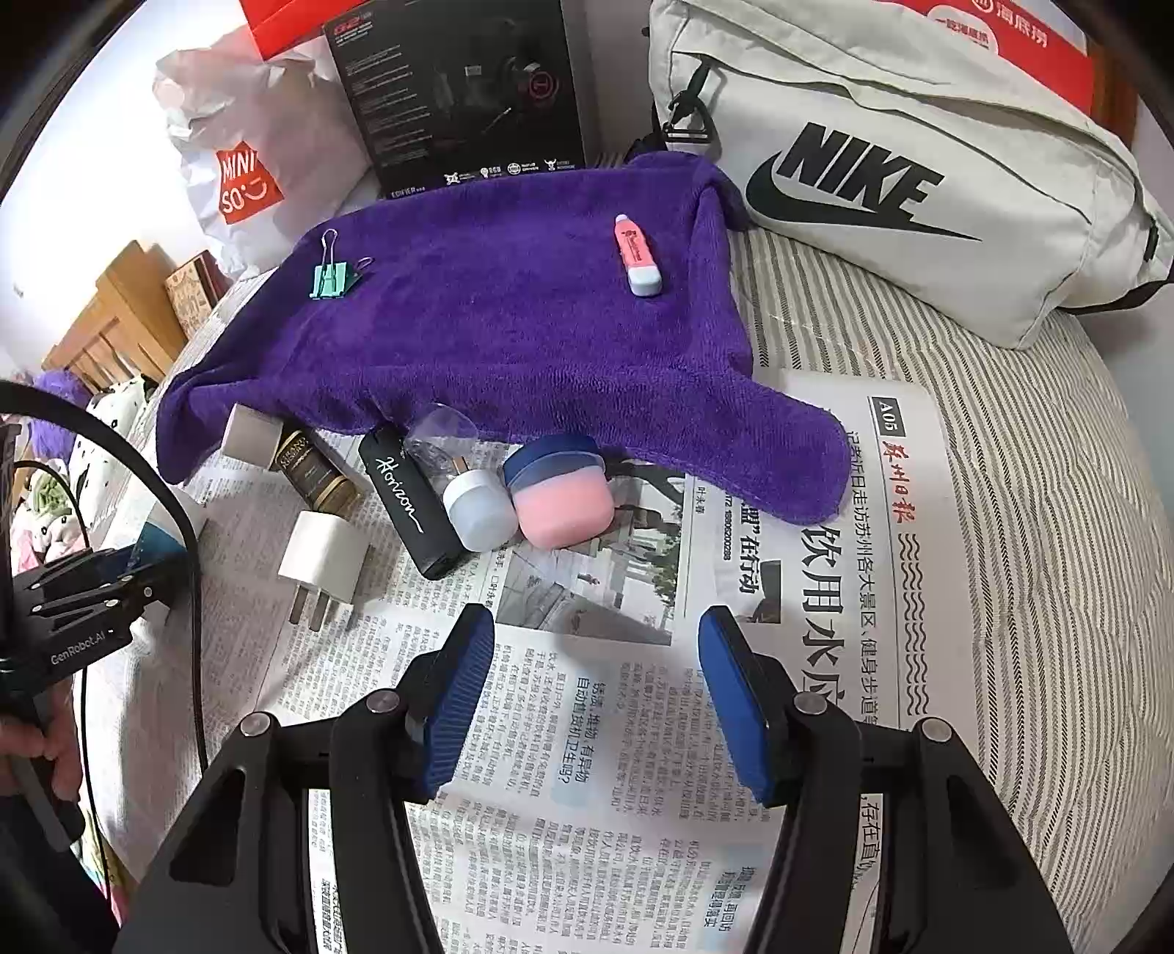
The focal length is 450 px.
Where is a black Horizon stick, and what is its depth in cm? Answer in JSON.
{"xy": [415, 508], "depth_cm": 16.3}
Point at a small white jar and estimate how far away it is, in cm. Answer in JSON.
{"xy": [479, 508], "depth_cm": 15.0}
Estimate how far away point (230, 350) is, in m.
0.229
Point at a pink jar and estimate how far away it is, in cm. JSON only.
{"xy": [562, 492], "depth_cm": 15.2}
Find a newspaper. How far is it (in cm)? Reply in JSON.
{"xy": [622, 771], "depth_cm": 11.8}
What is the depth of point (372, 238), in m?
0.293
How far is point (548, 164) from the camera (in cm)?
31.7
